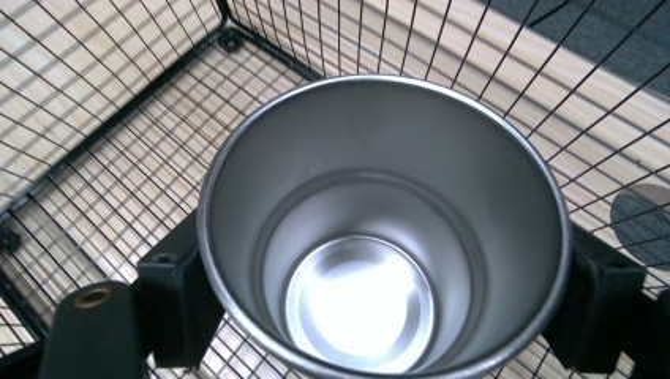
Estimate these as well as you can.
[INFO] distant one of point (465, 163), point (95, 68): point (95, 68)
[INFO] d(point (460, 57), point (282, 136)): 0.187 metres
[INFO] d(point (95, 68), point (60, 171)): 0.067 metres
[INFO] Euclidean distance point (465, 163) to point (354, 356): 0.063 metres
